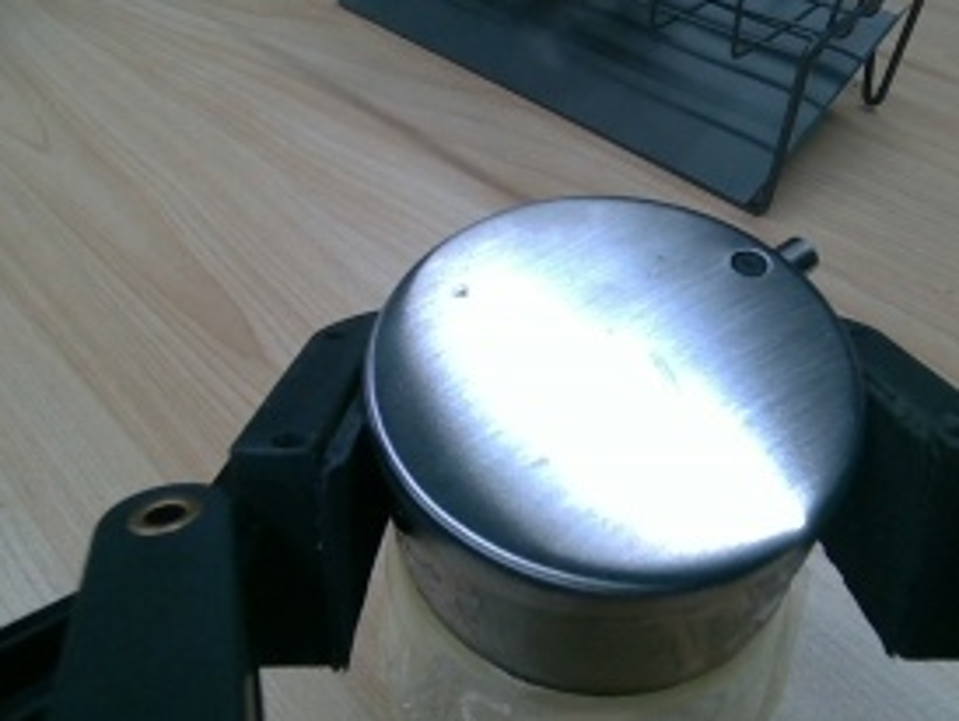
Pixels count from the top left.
(1) Assuming x increases rightward, does the rack located at (687, 36) have a larger x-coordinate than the image's centre pixel?
A. yes
B. no
Solution: A.
(2) If a grasp were aimed at the exact centre of this view, on which side of the rack located at (687, 36) would the gripper close, left or right?
A. left
B. right
Solution: A.
